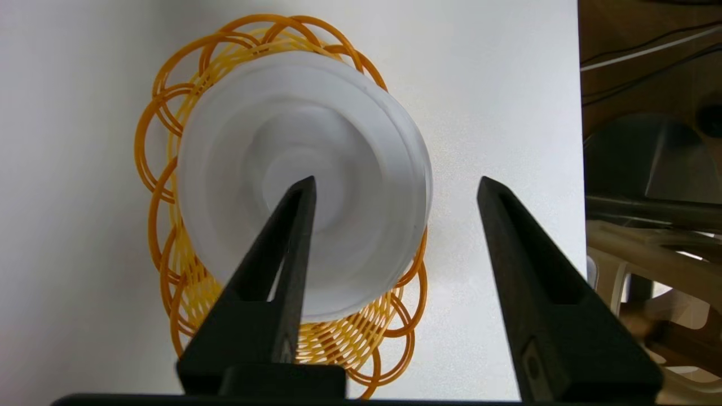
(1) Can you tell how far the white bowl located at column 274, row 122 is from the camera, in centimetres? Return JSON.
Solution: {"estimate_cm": 14.7}
